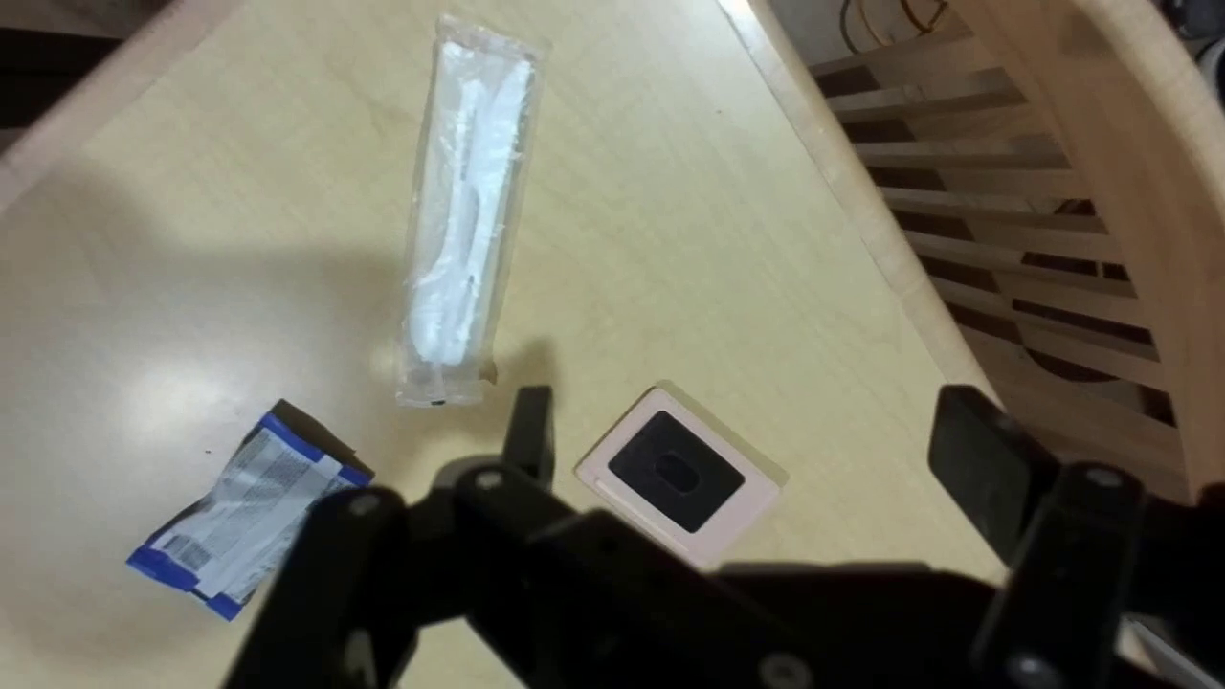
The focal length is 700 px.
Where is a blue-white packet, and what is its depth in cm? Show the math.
Location: (258, 512)
Edge pixels: (181, 591), (332, 433)
Size in pixels = √((332 - 181)² + (591 - 433)²) = 219 px
Real size ≈ 14.1 cm
Depth = focal length × real size / size in pixels = 700 × 14.1 / 219 = 45.1 cm
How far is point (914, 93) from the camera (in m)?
0.427
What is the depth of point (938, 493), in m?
0.473
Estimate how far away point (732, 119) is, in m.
0.379
